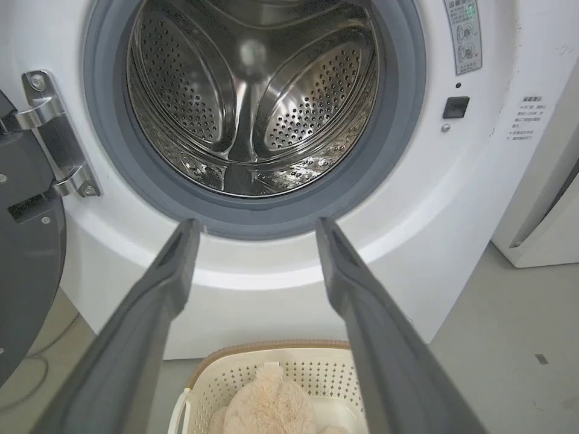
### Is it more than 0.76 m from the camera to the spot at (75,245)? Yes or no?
No.

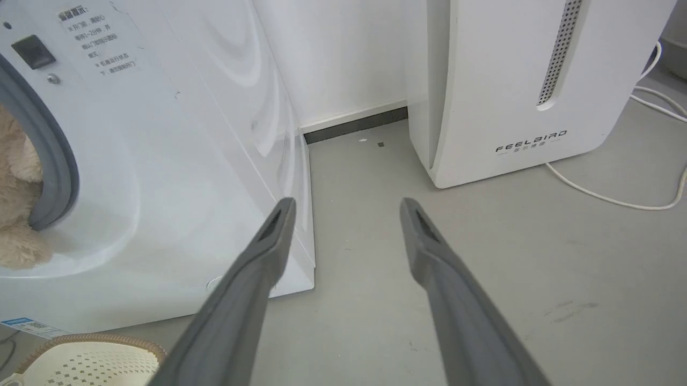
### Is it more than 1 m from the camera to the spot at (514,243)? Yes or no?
No.

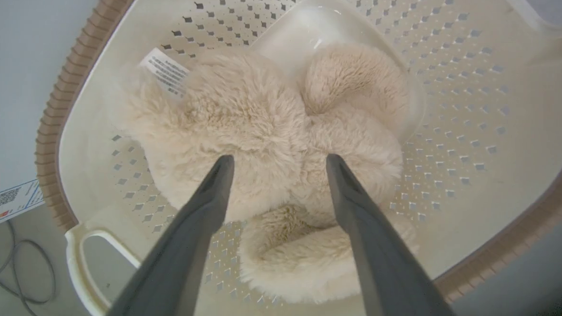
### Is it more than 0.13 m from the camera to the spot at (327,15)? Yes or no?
Yes.

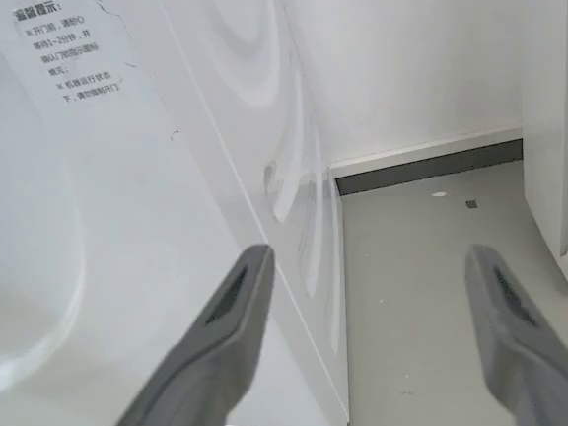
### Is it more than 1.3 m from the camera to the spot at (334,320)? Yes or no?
No.

